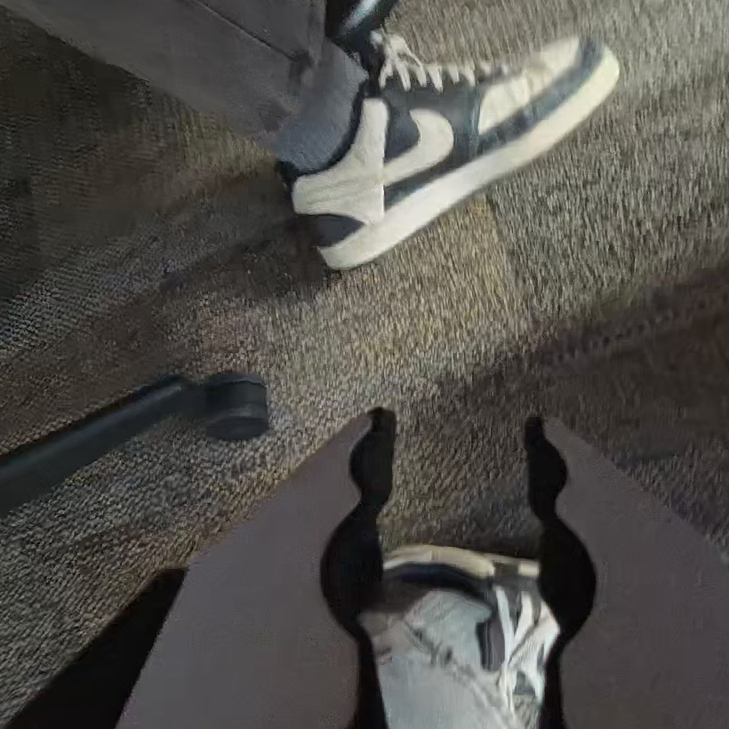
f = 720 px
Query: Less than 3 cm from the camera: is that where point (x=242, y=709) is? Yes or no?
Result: No.
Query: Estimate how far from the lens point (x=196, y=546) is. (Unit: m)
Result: About 0.685 m.
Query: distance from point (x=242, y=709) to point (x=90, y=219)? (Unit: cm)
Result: About 88.9 cm.
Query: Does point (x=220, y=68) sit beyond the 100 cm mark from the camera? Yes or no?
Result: No.
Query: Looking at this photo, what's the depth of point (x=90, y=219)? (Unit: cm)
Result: About 89.7 cm.
